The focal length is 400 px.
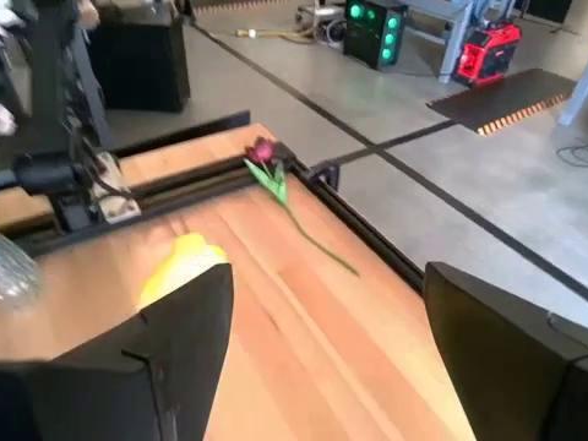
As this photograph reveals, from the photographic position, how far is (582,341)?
0.07 metres

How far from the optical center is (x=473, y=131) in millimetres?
2575

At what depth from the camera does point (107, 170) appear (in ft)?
2.23

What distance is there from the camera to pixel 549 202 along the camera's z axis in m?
2.05

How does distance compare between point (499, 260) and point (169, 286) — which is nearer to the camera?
point (169, 286)

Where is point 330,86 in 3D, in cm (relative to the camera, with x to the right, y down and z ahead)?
(27.3, -102.0, 303.6)

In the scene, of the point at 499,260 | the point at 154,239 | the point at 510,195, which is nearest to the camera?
the point at 154,239

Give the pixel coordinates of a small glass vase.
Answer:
(0, 265)

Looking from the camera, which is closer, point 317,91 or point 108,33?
point 108,33

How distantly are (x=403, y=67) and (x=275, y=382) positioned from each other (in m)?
3.37

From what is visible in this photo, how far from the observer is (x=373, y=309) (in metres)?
0.52

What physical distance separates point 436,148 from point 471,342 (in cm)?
250.4

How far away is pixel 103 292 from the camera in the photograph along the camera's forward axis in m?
0.53

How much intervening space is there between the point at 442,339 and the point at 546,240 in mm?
2078

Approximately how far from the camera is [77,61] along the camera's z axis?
1626 mm

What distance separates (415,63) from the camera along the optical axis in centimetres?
338.6

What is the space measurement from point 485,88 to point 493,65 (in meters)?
0.19

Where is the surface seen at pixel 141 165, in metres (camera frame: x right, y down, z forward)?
(-0.286, -0.102, 0.741)
